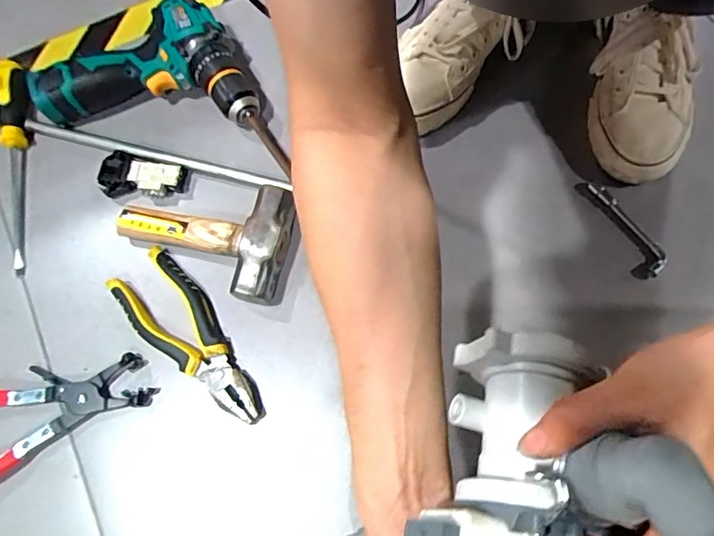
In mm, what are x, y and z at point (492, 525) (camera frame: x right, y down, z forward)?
(60, 114, 220)

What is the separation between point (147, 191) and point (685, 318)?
1.726ft

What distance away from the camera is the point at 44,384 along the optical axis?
1.515 ft

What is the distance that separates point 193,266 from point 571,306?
0.36 meters

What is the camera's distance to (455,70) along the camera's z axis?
50.0 centimetres

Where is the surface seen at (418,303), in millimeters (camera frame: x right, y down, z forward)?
(38, 22, 303)

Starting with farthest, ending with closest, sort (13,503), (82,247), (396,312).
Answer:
(82,247), (13,503), (396,312)

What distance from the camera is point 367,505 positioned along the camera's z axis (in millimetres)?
291

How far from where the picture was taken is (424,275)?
1.012ft

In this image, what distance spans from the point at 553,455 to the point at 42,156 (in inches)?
22.44

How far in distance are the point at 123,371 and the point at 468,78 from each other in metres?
0.44

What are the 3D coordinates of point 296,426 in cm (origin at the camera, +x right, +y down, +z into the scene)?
(-5.3, 14.1, 44.9)

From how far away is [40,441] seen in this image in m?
0.45

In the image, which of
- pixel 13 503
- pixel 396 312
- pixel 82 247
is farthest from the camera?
pixel 82 247

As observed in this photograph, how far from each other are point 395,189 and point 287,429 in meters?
0.25

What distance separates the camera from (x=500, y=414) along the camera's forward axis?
0.28 metres

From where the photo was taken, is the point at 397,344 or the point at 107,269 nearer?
the point at 397,344

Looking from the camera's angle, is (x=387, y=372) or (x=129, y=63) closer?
(x=387, y=372)

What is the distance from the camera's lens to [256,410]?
0.45m

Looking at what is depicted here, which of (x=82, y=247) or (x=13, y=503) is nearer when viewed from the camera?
(x=13, y=503)

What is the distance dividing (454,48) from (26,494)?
565mm

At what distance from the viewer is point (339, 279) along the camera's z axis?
0.30 meters

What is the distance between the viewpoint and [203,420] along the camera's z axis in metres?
0.45
